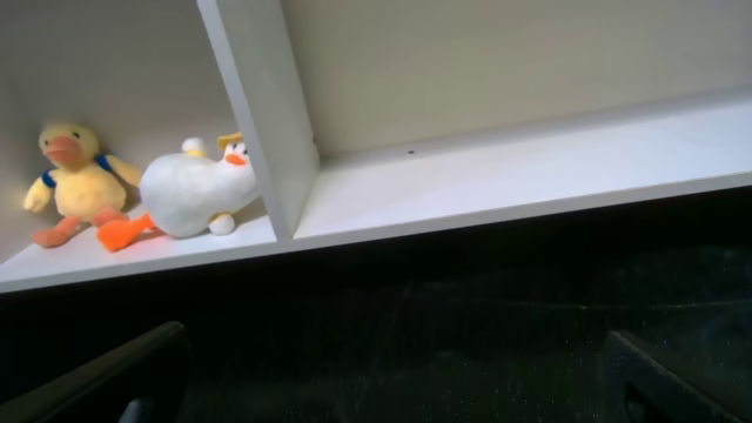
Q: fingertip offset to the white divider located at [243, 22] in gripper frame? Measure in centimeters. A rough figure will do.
10cm left; 7cm up; 24cm forward.
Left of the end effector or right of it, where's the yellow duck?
Left.
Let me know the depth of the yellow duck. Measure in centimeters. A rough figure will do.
41cm.
